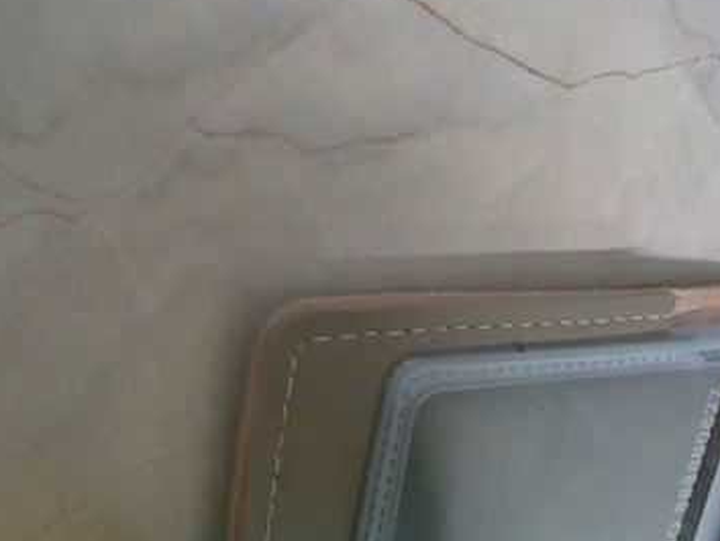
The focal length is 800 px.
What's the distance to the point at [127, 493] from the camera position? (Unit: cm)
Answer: About 8.1 cm
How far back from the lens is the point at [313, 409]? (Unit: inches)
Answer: About 3.4 in
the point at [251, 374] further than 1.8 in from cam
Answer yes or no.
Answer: Yes
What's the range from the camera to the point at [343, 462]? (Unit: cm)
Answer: About 8.9 cm
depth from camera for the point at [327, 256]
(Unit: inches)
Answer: About 3.3 in
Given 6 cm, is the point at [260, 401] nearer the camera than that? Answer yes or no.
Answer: No
